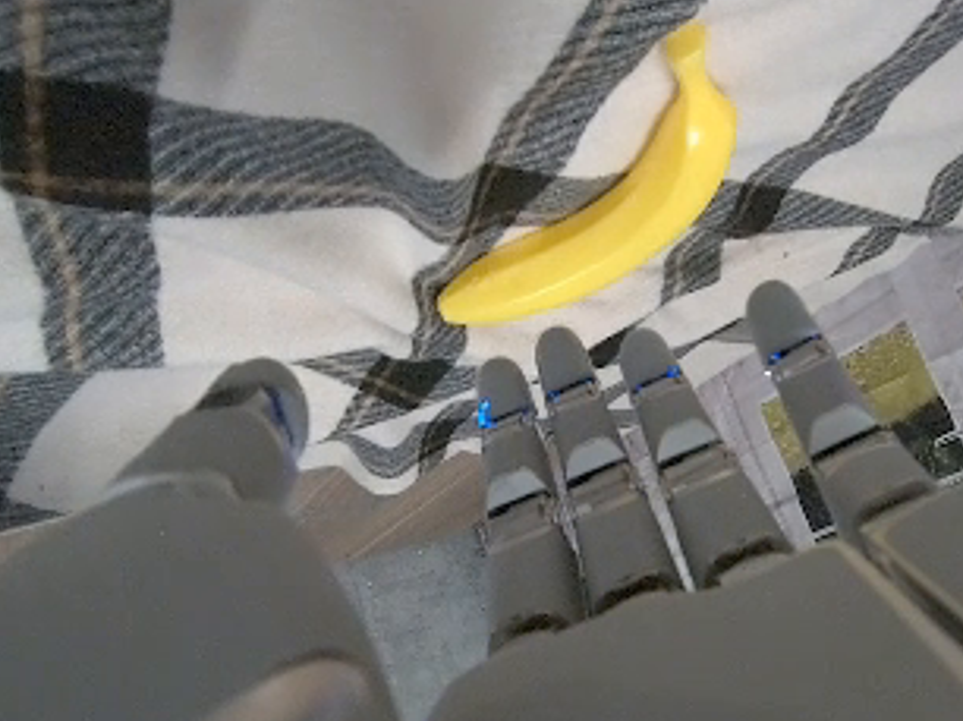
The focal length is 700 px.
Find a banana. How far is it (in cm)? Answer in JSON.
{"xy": [646, 209], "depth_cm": 31.1}
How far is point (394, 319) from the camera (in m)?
0.338
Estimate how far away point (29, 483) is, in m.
0.362
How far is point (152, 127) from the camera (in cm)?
20.5
